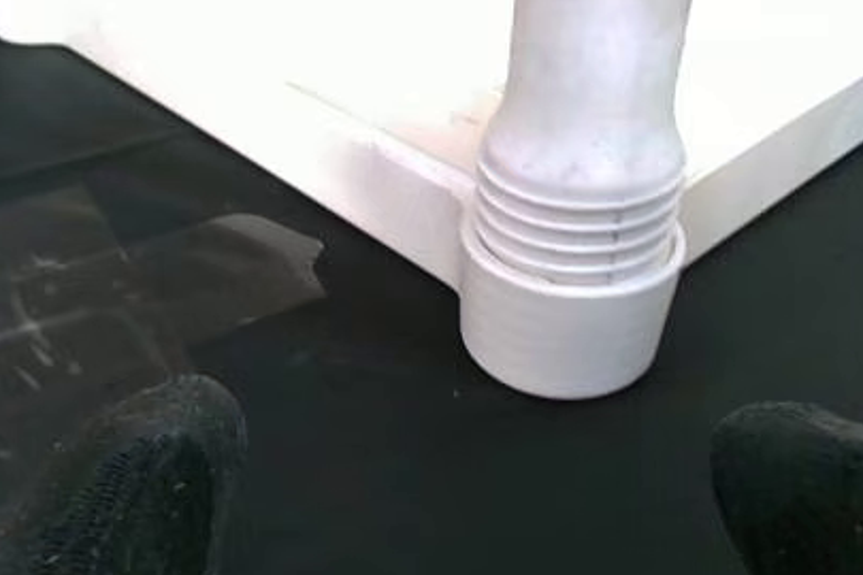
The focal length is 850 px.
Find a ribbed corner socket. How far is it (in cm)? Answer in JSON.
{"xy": [572, 267], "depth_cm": 17.1}
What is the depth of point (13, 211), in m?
0.263
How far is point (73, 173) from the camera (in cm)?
28.2
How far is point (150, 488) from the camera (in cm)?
7.6
